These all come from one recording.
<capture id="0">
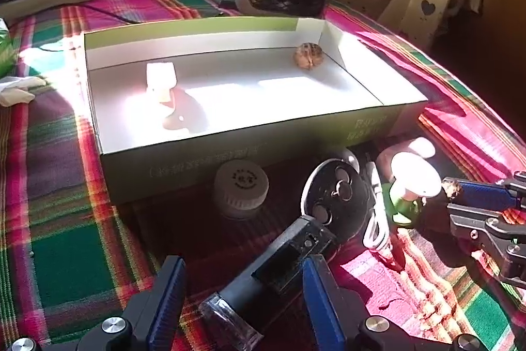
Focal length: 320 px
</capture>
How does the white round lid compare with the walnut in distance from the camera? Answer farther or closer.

closer

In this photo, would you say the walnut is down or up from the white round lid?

up

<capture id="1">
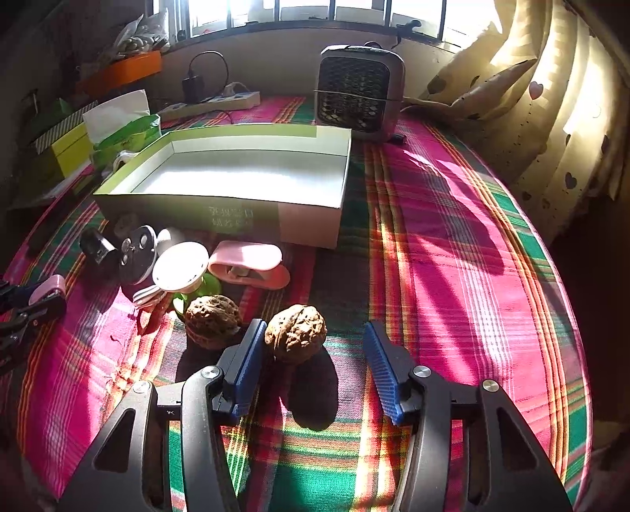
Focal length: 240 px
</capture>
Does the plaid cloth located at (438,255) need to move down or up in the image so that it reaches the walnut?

down

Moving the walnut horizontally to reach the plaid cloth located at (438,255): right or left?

right

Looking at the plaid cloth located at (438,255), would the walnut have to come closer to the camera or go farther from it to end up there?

farther

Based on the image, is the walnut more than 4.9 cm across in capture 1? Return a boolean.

False

